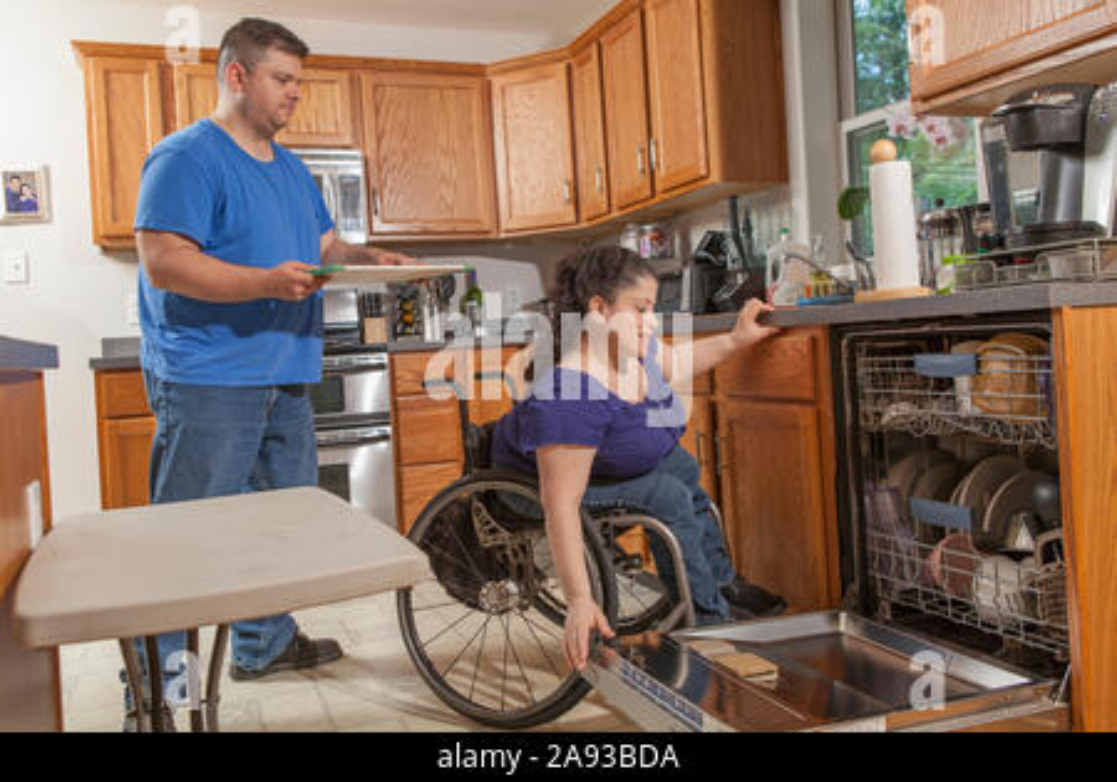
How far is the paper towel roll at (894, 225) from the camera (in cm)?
181.2
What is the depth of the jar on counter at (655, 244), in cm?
386.7
